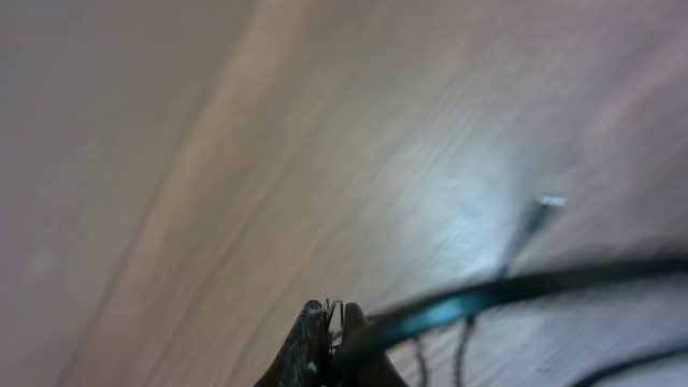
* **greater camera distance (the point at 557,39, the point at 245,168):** The point at 245,168
